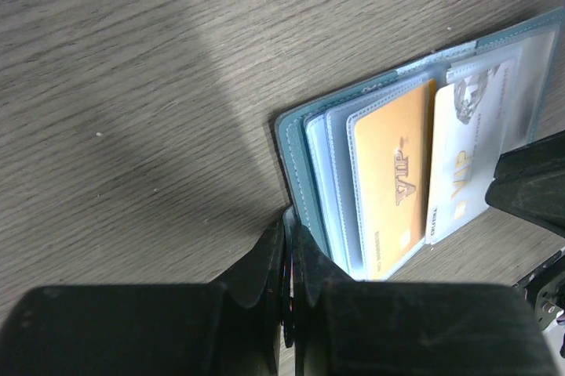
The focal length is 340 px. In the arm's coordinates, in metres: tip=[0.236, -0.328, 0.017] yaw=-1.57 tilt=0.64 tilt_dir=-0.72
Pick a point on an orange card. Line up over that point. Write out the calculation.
Orange card: at (391, 180)
Where the gripper would land: (280, 226)
Error right in the image ≈ 0.050 m
Error up in the image ≈ 0.018 m
Image right, in the arm's axes = (cos(yaw), sin(yaw)) = (cos(-1.57), sin(-1.57)) = (0.001, -1.000)
Image up, in the arm's axes = (-sin(yaw), cos(yaw)) = (1.000, 0.001)
Move = error right × image right + error up × image up = 0.050 × (0.001, -1.000) + 0.018 × (1.000, 0.001) = (0.018, -0.050) m
Goal = tip + move = (0.236, -0.328) + (0.018, -0.050) = (0.254, -0.378) m
Distance to move = √(0.018² + (-0.050)²) = 0.053 m
Lined up to begin with (within 0.02 m)? 0.053 ≥ 0.02, so no
